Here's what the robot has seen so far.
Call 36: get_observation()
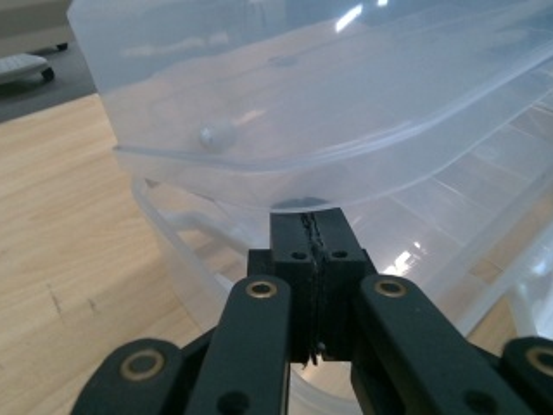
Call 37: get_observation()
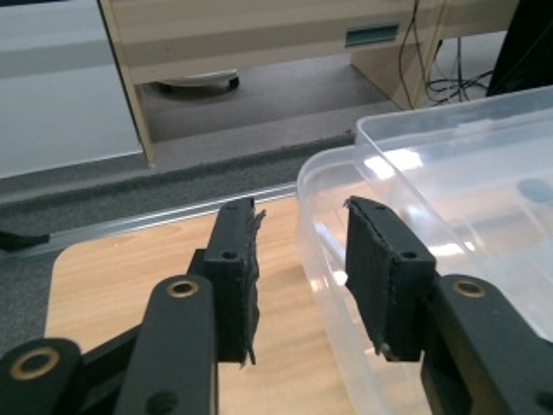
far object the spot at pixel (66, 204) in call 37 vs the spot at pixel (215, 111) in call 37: the spot at pixel (215, 111) in call 37
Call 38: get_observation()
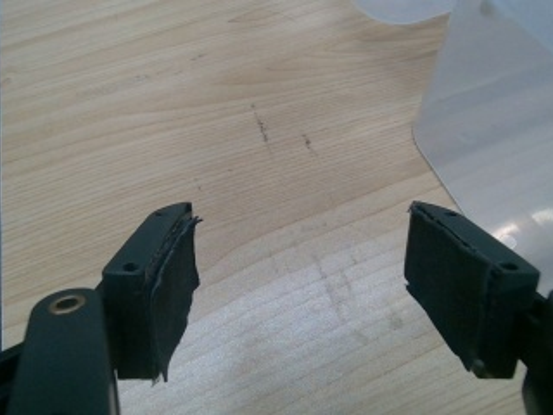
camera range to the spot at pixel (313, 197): 7.5 inches
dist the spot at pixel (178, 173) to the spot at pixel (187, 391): 4.2 inches
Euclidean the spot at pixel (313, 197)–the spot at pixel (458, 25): 3.7 inches
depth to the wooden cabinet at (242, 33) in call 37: 49.1 inches
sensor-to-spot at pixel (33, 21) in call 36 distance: 46.2 inches
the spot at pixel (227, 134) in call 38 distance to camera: 8.4 inches
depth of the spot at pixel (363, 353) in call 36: 2.9 inches
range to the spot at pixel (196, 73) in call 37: 50.4 inches
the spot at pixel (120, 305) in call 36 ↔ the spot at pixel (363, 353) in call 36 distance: 9.4 inches
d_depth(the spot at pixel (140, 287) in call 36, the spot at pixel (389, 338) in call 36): 8.6 inches
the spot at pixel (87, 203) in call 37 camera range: 51.0 inches
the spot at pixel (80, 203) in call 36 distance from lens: 13.4 inches
